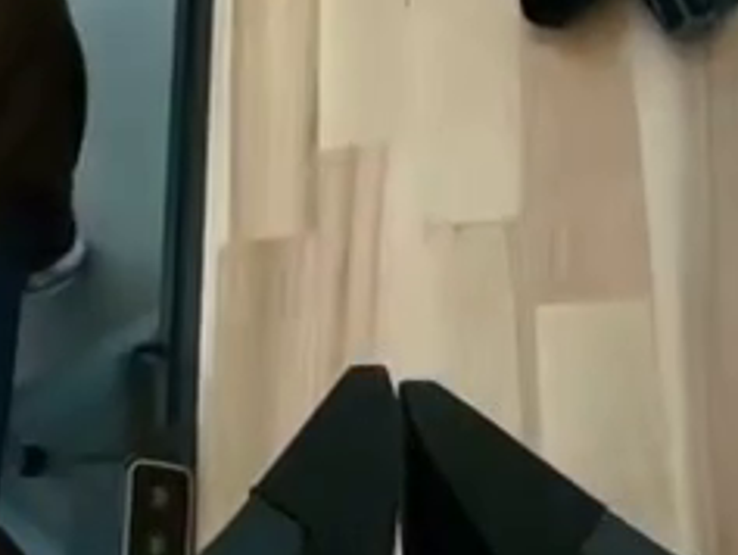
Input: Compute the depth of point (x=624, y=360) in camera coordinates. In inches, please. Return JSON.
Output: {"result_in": 14.8}
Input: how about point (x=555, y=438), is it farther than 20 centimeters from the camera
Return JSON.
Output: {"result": true}
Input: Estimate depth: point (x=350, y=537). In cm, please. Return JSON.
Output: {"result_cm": 6.9}
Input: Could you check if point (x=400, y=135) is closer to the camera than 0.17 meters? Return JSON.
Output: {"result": false}
